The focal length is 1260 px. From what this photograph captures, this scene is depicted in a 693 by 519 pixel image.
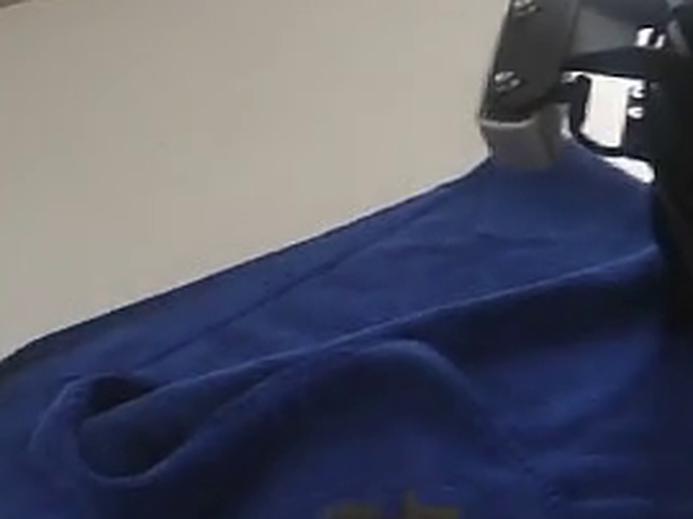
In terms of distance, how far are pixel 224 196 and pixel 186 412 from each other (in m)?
0.147

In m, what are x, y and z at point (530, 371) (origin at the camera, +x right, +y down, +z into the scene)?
(0.068, 0.041, 0.463)

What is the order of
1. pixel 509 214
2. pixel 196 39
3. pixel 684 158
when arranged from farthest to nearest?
pixel 196 39
pixel 509 214
pixel 684 158

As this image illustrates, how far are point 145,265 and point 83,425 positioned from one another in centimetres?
10.2

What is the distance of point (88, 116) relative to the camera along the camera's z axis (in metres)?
0.634

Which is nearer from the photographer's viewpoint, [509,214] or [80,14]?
[509,214]

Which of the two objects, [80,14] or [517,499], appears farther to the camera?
[80,14]

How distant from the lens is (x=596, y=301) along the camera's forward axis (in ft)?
1.583

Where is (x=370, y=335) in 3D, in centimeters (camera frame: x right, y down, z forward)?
(0.9, 2.9, 47.7)

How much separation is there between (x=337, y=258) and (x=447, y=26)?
8.55 inches

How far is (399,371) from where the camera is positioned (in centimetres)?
45.4

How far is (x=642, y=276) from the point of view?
48.9 centimetres

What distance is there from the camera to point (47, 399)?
46.8cm

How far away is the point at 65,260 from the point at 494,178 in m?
0.190

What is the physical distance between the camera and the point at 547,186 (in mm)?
557

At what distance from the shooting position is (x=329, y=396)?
0.449m

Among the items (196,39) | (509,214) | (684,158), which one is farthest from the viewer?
(196,39)

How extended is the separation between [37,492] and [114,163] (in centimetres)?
20.7

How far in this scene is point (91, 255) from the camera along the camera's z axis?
54.0 cm

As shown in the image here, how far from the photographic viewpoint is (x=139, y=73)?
2.187ft

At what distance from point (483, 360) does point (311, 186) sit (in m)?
0.142

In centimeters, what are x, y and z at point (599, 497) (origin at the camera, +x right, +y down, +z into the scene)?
(8.3, 7.8, 41.1)

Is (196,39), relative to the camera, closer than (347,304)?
No
